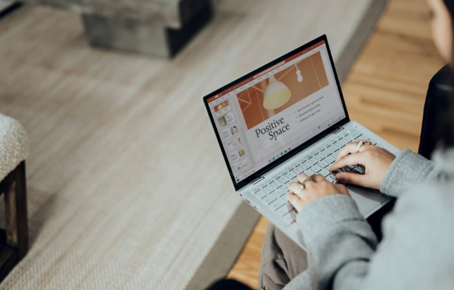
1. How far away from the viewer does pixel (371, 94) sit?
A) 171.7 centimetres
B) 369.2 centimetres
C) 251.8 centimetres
C) 251.8 centimetres
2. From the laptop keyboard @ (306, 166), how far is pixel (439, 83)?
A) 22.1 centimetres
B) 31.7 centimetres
B) 31.7 centimetres
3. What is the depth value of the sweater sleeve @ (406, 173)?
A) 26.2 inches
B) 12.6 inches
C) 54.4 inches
C) 54.4 inches
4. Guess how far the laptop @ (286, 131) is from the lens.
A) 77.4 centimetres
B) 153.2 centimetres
B) 153.2 centimetres
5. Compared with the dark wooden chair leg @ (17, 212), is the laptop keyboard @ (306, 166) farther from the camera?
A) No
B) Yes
A) No
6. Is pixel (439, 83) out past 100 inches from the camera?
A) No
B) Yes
A) No
